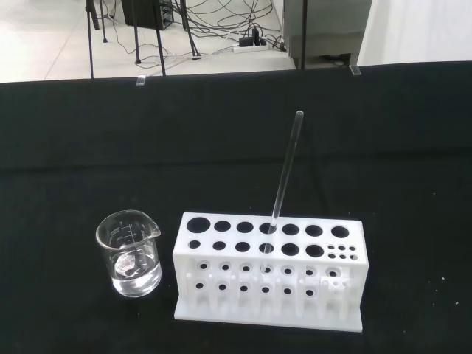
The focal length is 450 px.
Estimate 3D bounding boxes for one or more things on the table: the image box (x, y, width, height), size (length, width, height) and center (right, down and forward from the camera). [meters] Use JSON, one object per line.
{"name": "glass beaker", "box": [96, 210, 66, 87], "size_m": [0.069, 0.068, 0.101], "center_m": [-0.133, 0.100, 0.585]}

